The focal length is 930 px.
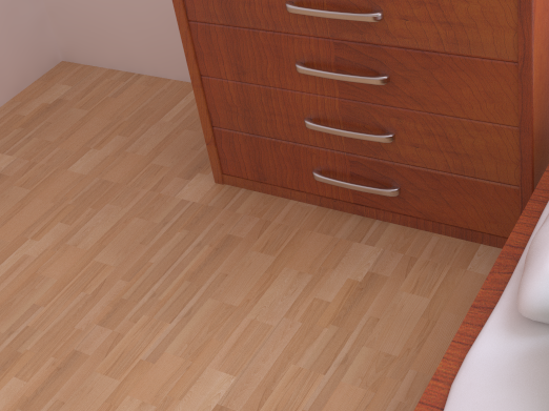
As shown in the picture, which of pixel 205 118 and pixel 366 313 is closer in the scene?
pixel 366 313

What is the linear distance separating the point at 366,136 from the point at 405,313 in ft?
1.25

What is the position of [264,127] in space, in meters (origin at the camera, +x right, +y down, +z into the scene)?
(-0.02, -0.18, 2.16)

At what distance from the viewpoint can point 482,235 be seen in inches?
79.4

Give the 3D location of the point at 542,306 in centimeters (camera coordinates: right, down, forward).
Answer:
(39, 15, 139)

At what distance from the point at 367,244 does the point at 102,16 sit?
1.23 meters

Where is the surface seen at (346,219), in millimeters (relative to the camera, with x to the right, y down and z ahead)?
(166, 31, 2171)

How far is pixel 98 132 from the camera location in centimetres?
265

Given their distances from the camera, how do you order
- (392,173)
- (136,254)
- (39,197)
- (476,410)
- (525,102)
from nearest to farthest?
(476,410) → (525,102) → (392,173) → (136,254) → (39,197)

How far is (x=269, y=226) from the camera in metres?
2.19

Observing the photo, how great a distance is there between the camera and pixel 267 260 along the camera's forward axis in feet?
6.88

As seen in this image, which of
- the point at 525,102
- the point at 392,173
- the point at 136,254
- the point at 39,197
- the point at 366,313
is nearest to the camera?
the point at 525,102

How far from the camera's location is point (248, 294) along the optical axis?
79.4 inches

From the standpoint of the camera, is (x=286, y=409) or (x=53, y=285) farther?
(x=53, y=285)

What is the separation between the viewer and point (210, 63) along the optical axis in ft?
6.97

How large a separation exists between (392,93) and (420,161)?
0.55ft

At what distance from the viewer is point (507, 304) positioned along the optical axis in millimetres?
1463

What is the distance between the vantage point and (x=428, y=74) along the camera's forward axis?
1.83m

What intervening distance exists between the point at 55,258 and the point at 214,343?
0.52 meters

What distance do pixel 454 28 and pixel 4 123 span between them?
1550 millimetres

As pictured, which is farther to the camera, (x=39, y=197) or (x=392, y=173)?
(x=39, y=197)

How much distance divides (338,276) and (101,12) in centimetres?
128

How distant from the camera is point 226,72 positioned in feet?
6.94
